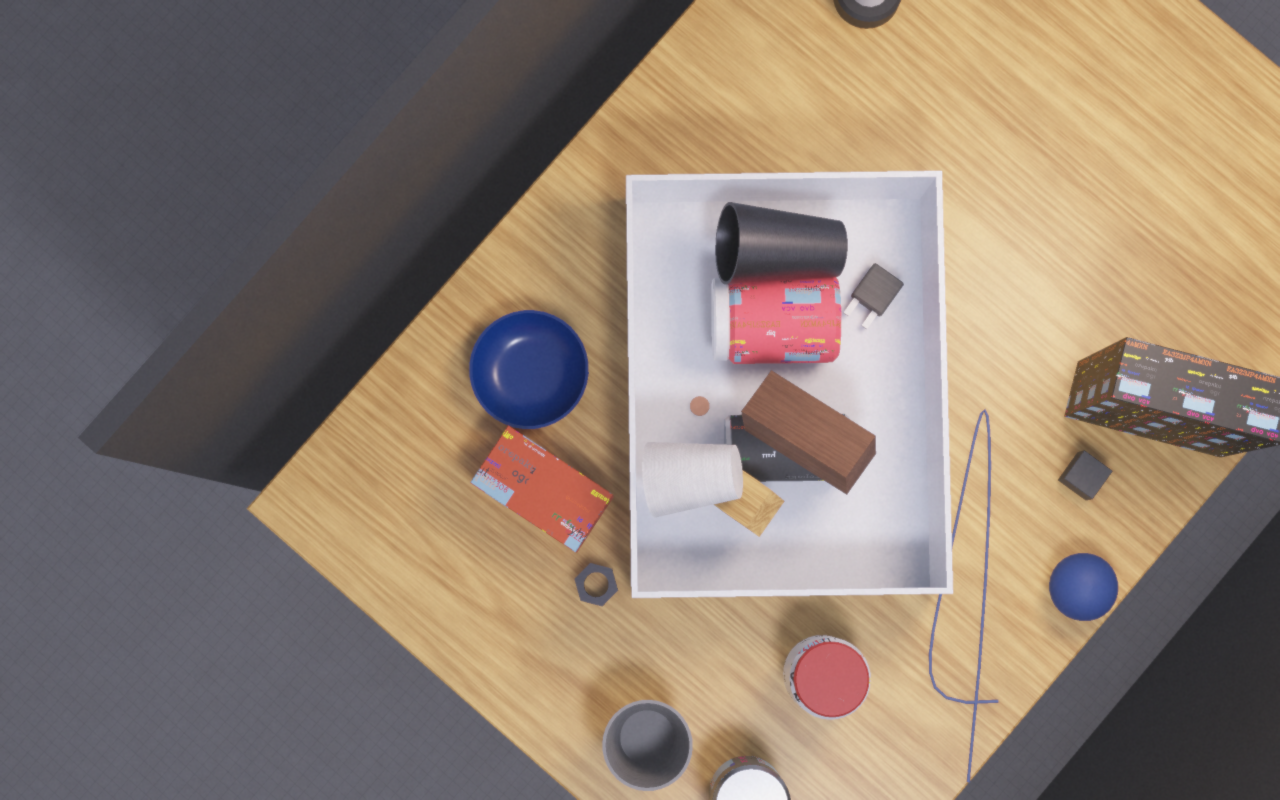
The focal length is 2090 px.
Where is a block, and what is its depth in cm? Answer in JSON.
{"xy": [809, 432], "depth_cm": 195.2}
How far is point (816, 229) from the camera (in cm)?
198.3
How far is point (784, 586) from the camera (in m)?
2.07
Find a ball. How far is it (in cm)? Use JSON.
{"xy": [1083, 587], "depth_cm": 200.3}
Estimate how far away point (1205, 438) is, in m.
1.97
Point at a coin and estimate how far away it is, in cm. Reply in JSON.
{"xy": [699, 406], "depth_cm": 208.0}
